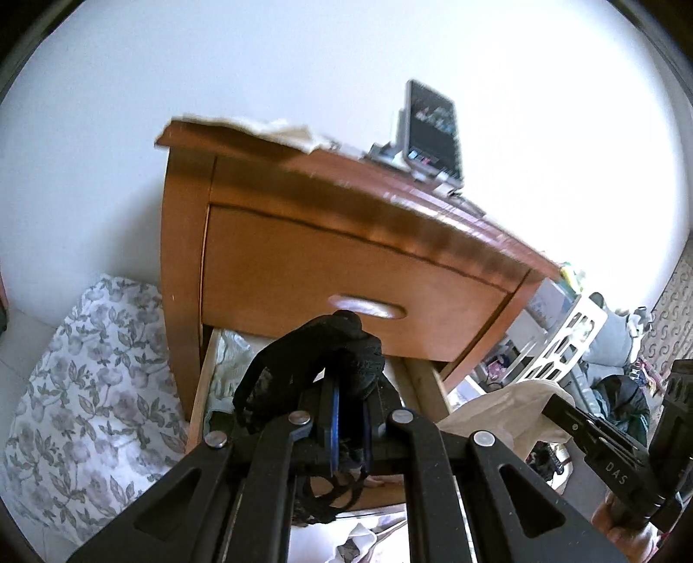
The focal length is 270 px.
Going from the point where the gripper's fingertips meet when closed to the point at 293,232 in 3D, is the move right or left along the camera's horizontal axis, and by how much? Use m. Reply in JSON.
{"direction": "left", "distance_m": 0.047}

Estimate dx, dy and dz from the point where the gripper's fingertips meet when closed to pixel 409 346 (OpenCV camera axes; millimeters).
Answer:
(90, 33, 227)

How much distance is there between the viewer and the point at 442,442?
0.214 feet

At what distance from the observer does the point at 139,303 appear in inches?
21.78

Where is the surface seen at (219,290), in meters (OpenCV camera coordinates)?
(-0.134, -0.008, 0.260)

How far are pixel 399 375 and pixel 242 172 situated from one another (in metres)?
0.425

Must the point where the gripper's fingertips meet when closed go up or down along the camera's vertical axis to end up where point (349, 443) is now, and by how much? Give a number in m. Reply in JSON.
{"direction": "down", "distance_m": 0.025}

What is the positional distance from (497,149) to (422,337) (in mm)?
556

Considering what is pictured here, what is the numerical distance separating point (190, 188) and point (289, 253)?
0.112m

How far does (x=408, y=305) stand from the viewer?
0.310m

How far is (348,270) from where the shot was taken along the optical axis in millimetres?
268

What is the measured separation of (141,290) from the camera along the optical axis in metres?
0.586

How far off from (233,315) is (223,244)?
0.295ft

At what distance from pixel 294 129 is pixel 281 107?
419mm

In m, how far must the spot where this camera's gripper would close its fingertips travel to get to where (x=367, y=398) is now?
0.041

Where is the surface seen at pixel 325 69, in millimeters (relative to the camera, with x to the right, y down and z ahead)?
(-41, -466, 393)

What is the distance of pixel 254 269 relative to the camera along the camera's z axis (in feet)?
0.823

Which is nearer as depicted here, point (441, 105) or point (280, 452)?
point (280, 452)

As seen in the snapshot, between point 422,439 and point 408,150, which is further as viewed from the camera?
point 408,150

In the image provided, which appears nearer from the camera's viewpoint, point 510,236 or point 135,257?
point 510,236

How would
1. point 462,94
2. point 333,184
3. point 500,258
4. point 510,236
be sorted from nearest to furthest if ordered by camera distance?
point 333,184 < point 510,236 < point 500,258 < point 462,94

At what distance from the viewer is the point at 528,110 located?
44.9cm

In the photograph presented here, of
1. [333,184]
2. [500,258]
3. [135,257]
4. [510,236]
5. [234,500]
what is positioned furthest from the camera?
[135,257]

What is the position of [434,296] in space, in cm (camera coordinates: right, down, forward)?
(10.6, -0.1, 30.7)

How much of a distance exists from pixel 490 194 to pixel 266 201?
2.113 ft

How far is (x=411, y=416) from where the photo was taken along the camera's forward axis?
78mm

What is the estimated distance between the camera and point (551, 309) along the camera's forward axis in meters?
0.632
